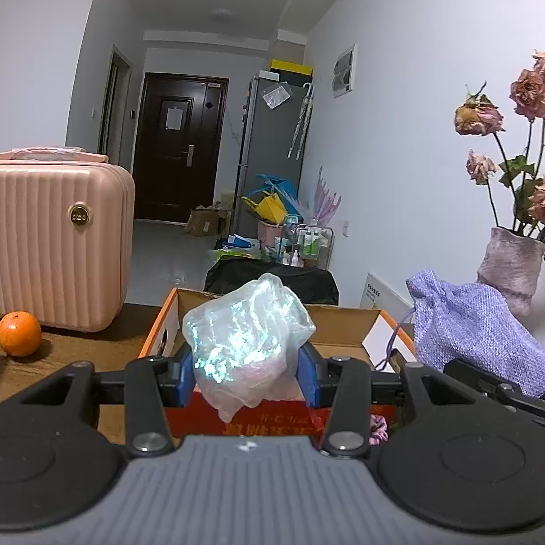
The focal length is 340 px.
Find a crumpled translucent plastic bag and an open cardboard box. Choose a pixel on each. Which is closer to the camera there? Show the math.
Crumpled translucent plastic bag: at (246, 343), depth ≈ 12.9 cm
Open cardboard box: at (346, 327), depth ≈ 51.4 cm
Depths: 12.9 < 51.4
Closer to the camera: crumpled translucent plastic bag
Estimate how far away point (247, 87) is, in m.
4.28
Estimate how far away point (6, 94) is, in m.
2.00
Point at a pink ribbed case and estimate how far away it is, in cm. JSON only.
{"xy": [35, 243], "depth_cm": 38.0}
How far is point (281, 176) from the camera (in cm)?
298.4
